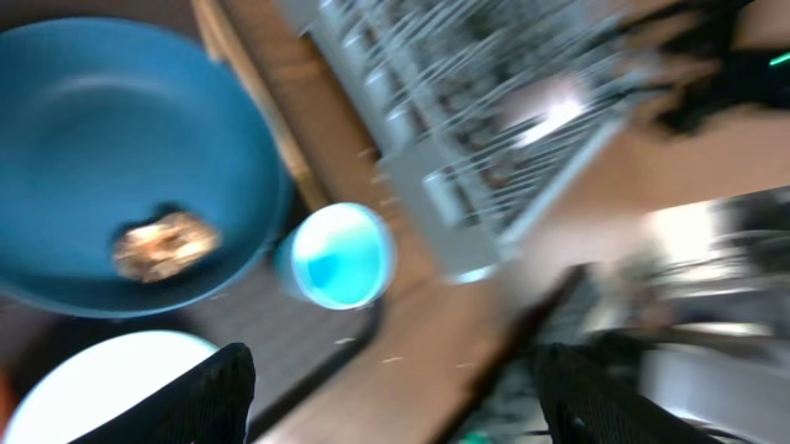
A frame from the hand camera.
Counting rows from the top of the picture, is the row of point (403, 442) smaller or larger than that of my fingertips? Larger.
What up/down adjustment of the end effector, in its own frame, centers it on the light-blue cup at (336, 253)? Down: 0.106 m.
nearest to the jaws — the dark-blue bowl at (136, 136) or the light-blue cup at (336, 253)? The light-blue cup.
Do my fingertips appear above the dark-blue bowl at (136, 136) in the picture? No.
